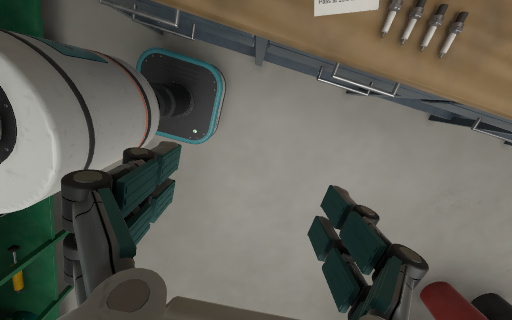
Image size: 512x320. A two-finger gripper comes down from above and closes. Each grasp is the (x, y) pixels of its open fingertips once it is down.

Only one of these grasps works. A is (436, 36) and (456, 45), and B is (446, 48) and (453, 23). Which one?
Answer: A

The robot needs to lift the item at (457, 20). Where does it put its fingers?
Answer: [[440, 34], [459, 37]]

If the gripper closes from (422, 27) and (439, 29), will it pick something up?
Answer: Yes

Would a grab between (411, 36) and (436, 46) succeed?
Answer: Yes

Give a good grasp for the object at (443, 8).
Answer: [[420, 27], [441, 30]]

